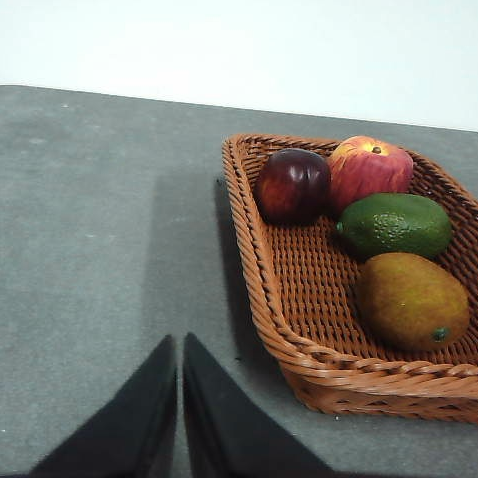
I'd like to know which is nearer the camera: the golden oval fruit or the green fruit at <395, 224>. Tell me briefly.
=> The golden oval fruit sits closer.
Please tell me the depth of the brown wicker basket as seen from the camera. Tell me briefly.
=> I'd say 22.6 cm.
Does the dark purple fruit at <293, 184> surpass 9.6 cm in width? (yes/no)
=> No.
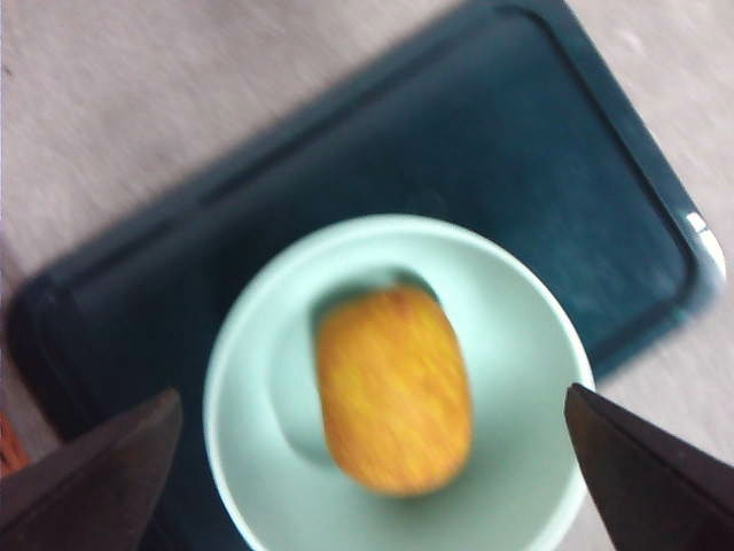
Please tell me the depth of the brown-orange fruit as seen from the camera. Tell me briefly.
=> I'd say 18.1 cm.
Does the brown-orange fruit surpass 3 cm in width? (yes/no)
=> Yes.
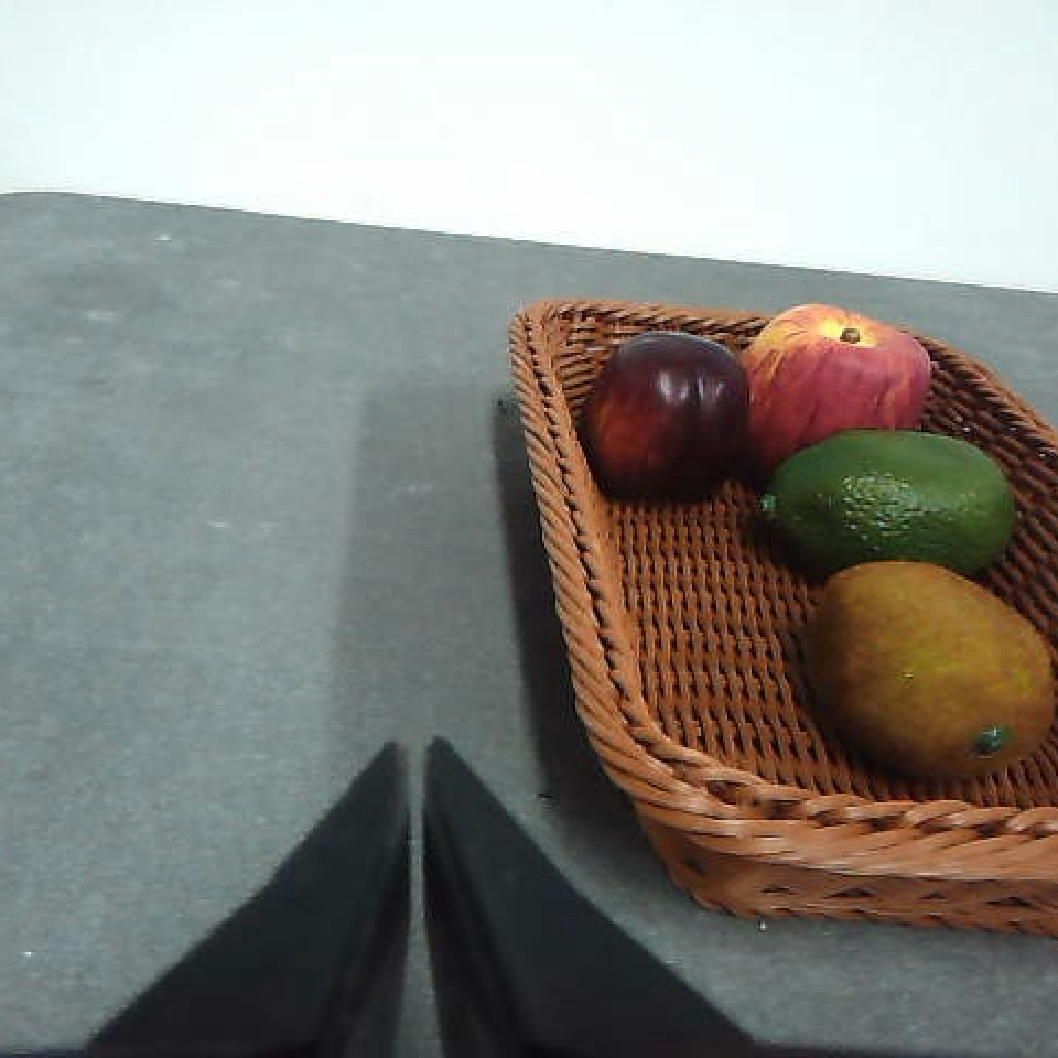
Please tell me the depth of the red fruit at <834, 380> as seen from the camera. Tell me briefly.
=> I'd say 36.6 cm.
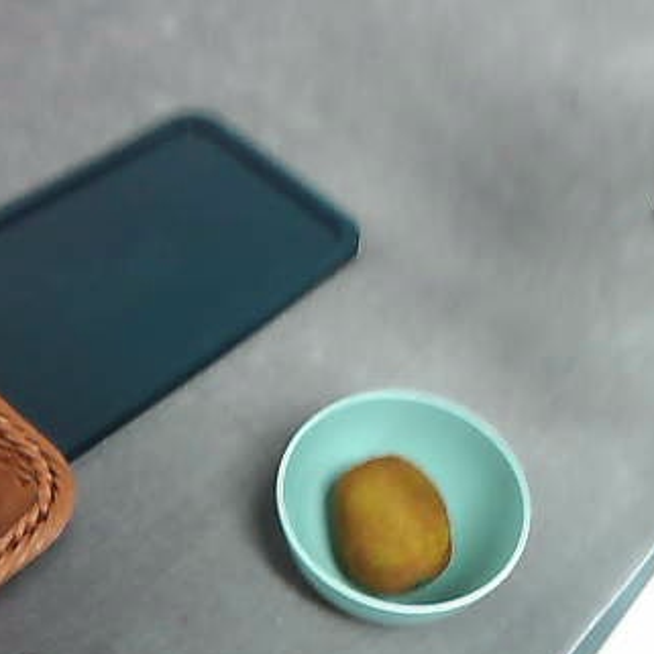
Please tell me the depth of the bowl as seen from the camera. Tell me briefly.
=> I'd say 46.7 cm.
